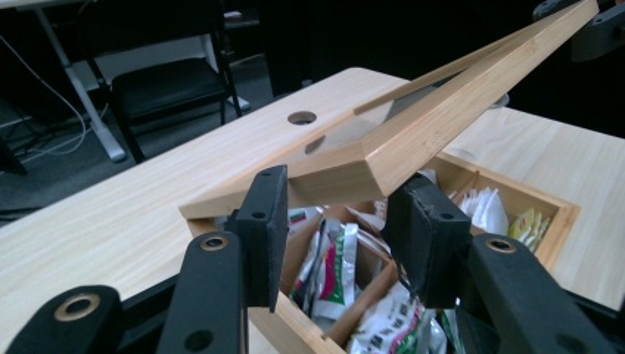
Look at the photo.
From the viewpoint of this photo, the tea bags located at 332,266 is 23 cm away.
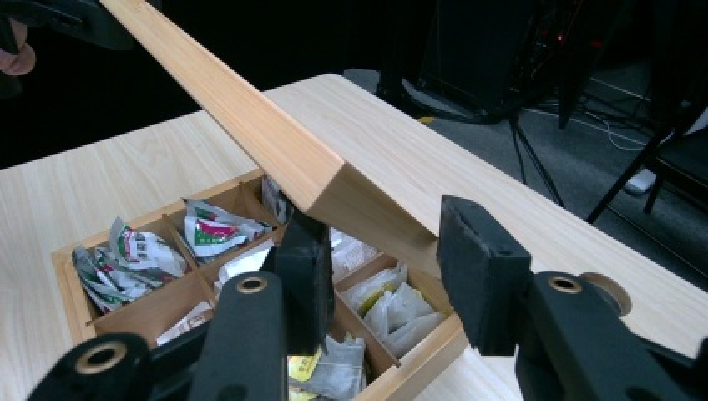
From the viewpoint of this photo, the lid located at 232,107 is 8 cm away.
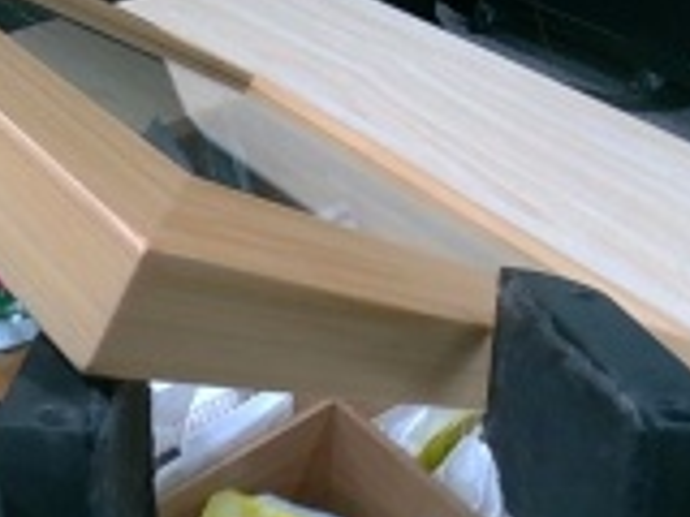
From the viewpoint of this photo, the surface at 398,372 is 10 cm away.
